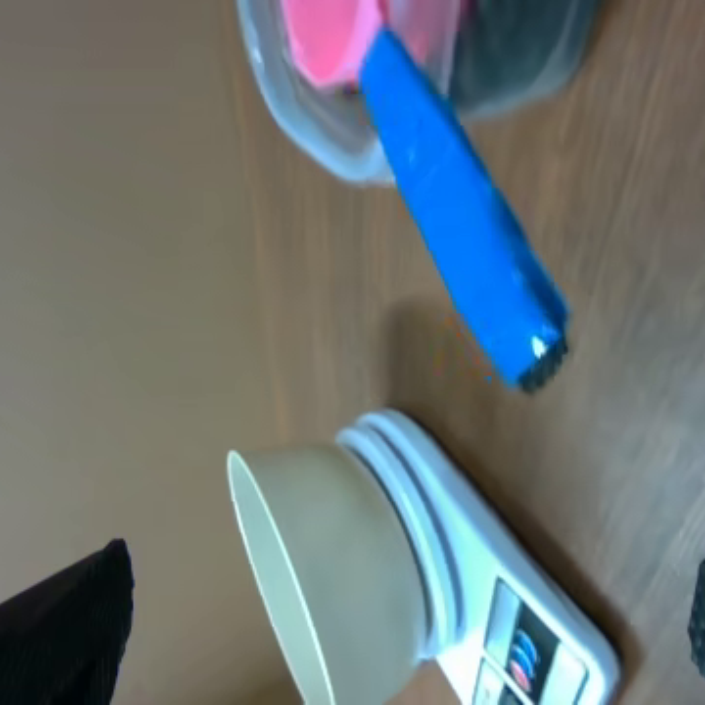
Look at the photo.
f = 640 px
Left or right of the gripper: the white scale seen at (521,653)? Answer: right
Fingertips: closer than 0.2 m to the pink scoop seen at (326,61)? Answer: yes
